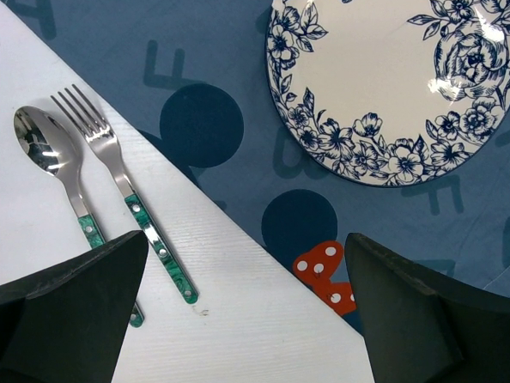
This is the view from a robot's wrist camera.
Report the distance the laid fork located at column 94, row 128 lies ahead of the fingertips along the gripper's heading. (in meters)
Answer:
0.146 meters ahead.
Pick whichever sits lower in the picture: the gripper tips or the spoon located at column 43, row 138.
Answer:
The gripper tips are lower in the picture.
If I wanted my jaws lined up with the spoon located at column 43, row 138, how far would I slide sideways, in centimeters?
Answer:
Something like 16.5 centimeters to the left.
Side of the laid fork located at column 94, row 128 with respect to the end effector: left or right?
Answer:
Left, that's it.
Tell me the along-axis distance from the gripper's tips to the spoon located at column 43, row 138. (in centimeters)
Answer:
Still 12.2 centimeters.
